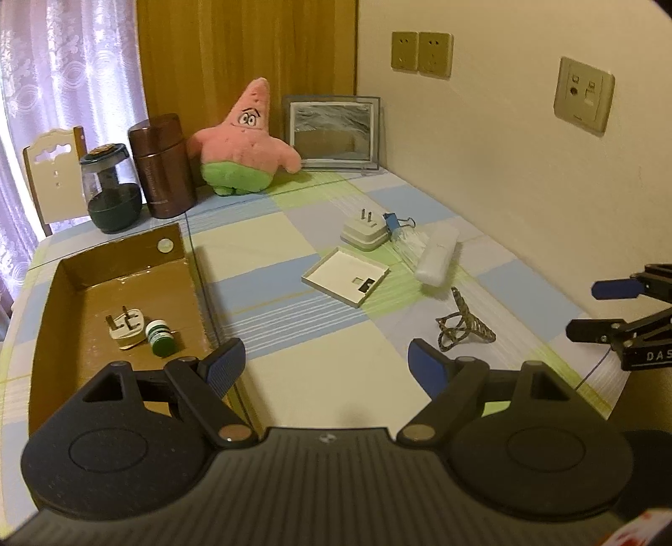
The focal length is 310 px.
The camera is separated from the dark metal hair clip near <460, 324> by 0.330 m.
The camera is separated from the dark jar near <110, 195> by 0.486 m.
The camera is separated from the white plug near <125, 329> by 0.313 m.
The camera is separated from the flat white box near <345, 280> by 0.412 m.
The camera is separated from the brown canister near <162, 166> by 0.503 m.
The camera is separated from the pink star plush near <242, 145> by 0.536 m.
